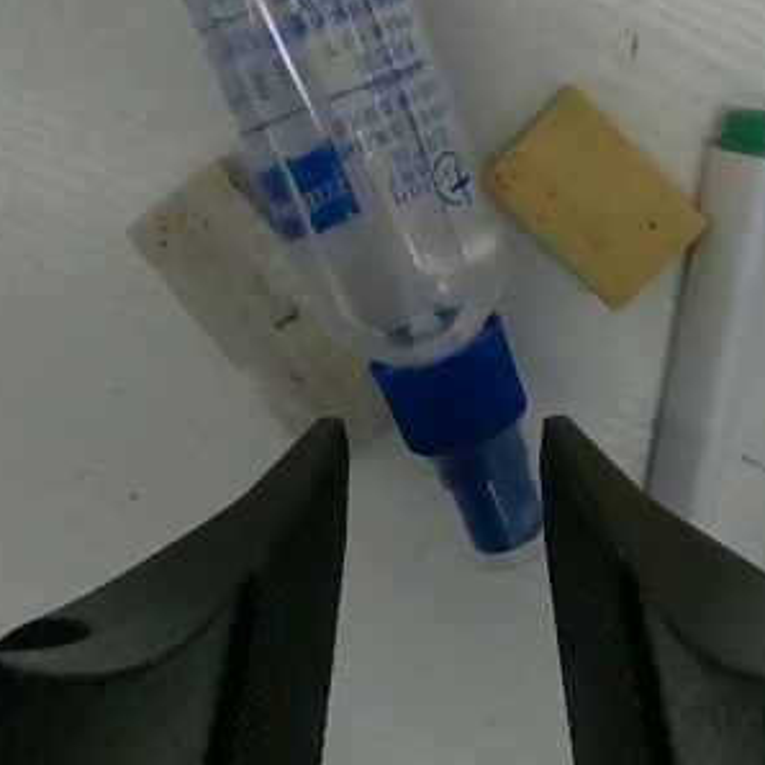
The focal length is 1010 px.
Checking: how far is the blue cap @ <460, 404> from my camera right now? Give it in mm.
Roughly 161 millimetres from the viewpoint.
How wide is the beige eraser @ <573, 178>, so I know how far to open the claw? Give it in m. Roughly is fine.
roughly 0.02 metres
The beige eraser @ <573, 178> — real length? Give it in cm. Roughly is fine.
I'd put the beige eraser @ <573, 178> at 3 centimetres.
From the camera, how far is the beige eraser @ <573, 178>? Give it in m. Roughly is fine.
It's 0.16 metres away.
